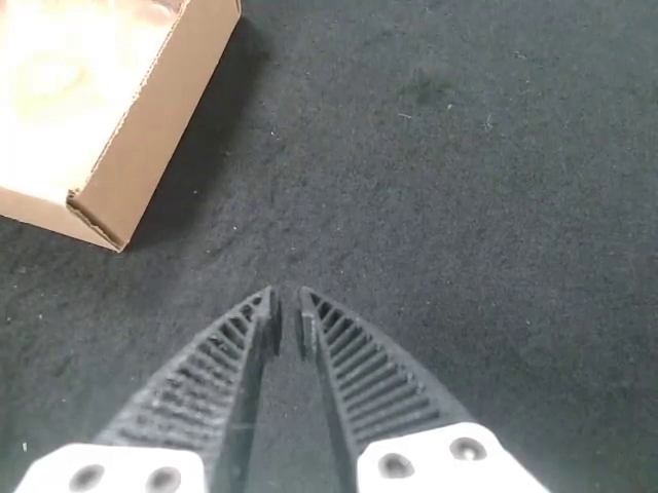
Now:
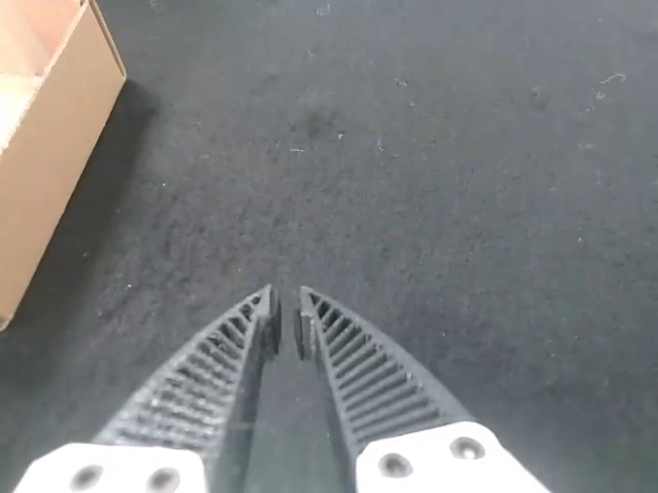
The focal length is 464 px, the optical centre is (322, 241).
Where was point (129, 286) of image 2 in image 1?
[234, 228]
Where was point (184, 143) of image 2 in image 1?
[293, 92]
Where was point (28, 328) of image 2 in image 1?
[142, 253]
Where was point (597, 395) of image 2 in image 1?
out of view
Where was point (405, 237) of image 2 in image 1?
[503, 221]
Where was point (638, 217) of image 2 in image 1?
out of view
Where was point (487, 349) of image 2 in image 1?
[570, 343]
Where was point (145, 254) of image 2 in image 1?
[251, 199]
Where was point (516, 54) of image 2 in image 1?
[644, 42]
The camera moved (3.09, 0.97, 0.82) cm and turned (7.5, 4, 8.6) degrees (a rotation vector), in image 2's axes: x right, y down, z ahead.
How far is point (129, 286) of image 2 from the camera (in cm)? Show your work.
Same point in image 1: (234, 228)
Lens distortion: small
Corrected for the turn = (234, 228) rotated by (-7.5, -4, -8.6) degrees = (203, 305)
Disparity in x = 203 - 129 = 74 px
Pixels from centre = 203 - 322 = -119 px
Depth = (focal length × move right - pixels from centre × move ahead) / disparity = (464 × 3.09 - (-119) × 0.82) / 74 = (1433.76 - (-97.58)) / 74 = 1531.34 / 74 = 20.7 cm
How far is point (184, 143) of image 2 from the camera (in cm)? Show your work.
Same point in image 1: (293, 92)
Lens distortion: small
Corrected for the turn = (293, 92) rotated by (-7.5, -4, -8.6) degrees = (245, 164)
Disparity in x = 245 - 184 = 61 px
Pixels from centre = 245 - 322 = -77 px
Depth = (focal length × move right - pixels from centre × move ahead) / disparity = (464 × 3.09 - (-77) × 0.82) / 61 = (1433.76 - (-63.14)) / 61 = 1496.9 / 61 = 24.5 cm
